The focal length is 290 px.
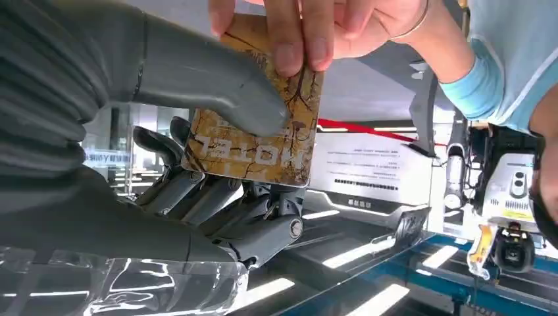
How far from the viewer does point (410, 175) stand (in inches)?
276.81

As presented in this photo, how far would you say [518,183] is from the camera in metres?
1.391

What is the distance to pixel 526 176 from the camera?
1369 millimetres

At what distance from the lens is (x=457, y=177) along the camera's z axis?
1630mm

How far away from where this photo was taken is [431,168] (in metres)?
6.772

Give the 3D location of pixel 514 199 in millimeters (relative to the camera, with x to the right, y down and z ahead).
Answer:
(1168, 197, 1401)

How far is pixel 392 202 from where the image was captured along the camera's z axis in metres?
7.273

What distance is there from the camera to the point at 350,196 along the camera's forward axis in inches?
312.92

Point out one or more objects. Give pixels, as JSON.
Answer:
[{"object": "card", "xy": [253, 142]}]

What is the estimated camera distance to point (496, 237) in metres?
1.551

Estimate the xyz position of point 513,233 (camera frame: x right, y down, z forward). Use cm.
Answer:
(122.3, 38.3, 147.1)
